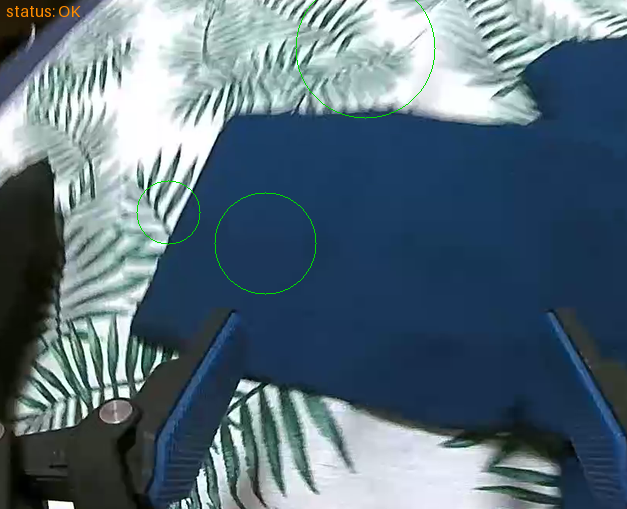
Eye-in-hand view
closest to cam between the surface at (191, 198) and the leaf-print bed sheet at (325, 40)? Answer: surface at (191, 198)
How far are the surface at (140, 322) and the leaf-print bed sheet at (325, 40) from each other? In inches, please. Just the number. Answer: 8.1
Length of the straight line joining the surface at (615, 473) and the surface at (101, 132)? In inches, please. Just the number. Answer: 11.2
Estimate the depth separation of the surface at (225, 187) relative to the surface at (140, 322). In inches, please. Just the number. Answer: 1.1
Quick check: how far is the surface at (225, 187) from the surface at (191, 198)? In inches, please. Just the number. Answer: 0.7
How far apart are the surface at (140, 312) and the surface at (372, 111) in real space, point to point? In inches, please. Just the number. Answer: 5.6
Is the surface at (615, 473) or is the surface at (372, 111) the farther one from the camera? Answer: surface at (372, 111)
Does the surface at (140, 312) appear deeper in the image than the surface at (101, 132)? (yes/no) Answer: No
